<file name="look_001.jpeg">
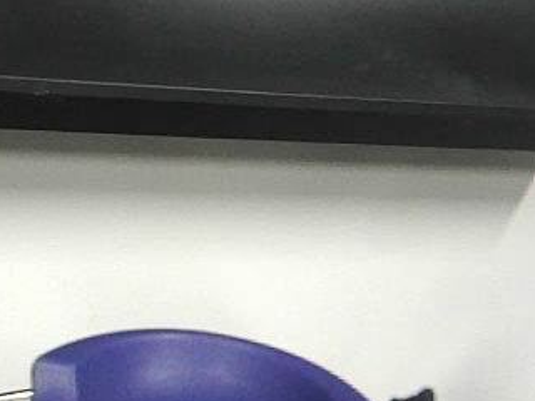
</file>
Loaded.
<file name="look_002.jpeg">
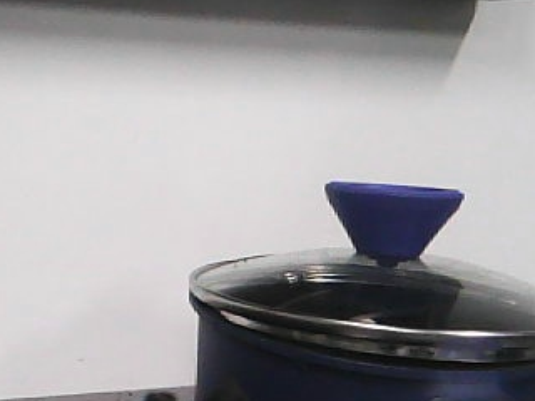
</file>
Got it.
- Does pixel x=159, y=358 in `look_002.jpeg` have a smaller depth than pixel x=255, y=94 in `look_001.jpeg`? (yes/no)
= No.
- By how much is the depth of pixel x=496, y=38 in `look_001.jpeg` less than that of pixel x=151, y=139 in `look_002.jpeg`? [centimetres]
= 15.9
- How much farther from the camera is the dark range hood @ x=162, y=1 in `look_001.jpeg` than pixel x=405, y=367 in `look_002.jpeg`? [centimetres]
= 7.1
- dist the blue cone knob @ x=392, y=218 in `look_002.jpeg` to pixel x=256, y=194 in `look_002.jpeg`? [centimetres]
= 27.4
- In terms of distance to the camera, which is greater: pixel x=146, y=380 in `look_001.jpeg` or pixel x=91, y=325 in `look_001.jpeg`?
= pixel x=91, y=325 in `look_001.jpeg`
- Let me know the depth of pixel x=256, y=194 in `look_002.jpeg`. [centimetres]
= 61.7
